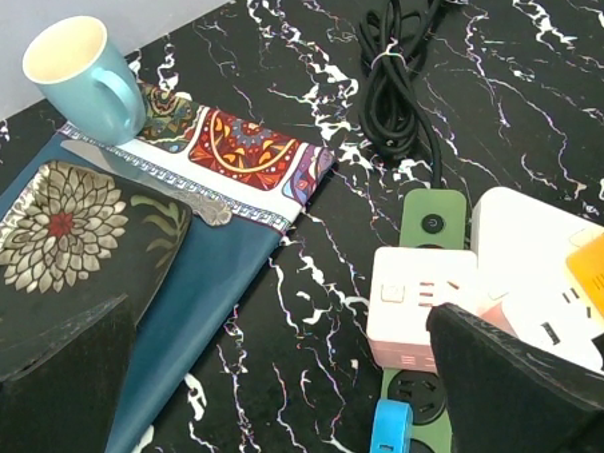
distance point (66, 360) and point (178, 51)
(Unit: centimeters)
Looks like 54.3 centimeters.
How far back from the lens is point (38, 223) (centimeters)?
Point (38, 223) sits about 48.9 centimeters away.
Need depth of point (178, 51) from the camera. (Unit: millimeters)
Point (178, 51) sits about 588 millimeters away.
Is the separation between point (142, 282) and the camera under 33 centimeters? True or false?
false
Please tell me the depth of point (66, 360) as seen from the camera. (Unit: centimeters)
I'd say 10.2 centimeters.
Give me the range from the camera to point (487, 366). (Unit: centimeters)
Depth: 10.9 centimeters.
